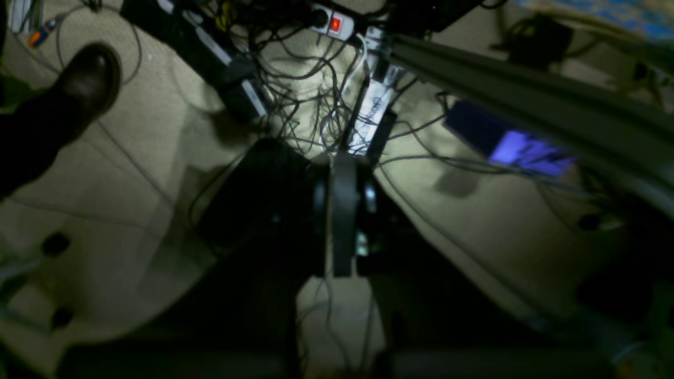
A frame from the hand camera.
**The spot at pixel x=524, y=291 vs the spot at pixel x=211, y=67, which is nearer the lens?**
the spot at pixel x=211, y=67

**In three-dimensional space, how far apart are the spot at pixel x=507, y=181 and the spot at pixel x=16, y=293?**
approximately 65.1 in

**Would the spot at pixel x=507, y=181 be more than 30 in from the camera in this shot? Reply YES or NO.**
YES

**Could you estimate how far the spot at pixel x=127, y=143 is from the camera?**
approximately 28.7 in

**How far does the camera sit from the spot at pixel x=228, y=158?**
approximately 31.1 in

**Need depth of the spot at pixel x=476, y=246 from the camera.**
approximately 45.8 in

